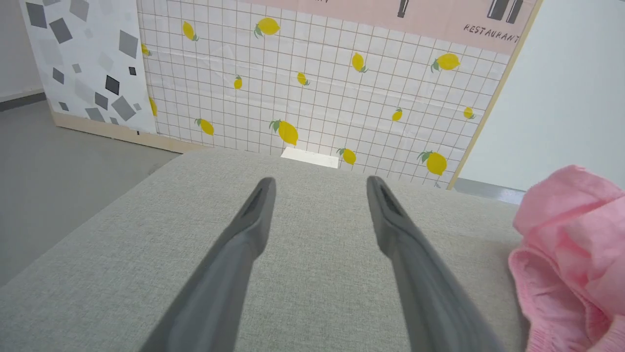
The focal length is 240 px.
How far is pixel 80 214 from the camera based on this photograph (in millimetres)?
726

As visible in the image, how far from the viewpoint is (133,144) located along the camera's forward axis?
109.3cm

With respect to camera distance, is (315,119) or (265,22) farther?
(315,119)

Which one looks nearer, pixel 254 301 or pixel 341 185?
pixel 254 301

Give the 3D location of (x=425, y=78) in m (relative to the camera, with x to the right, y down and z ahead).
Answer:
(0.377, -0.290, 0.782)

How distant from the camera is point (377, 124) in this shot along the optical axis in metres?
0.88

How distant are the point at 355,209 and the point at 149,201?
27.2 cm

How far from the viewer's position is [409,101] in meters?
0.82

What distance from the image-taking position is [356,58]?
2.571 ft

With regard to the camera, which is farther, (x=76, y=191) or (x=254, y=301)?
(x=76, y=191)

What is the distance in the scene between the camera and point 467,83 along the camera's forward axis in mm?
770

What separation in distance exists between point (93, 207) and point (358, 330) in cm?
93.8

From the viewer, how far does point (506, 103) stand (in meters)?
0.93

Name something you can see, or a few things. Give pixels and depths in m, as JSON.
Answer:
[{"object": "lemon-print panel", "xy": [317, 97], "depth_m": 0.861}]

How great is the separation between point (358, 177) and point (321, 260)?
0.703 ft

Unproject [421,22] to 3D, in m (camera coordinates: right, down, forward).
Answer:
(0.337, -0.436, 0.714)

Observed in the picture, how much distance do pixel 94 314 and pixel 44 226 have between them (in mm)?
795

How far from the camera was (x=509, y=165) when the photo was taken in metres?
1.05
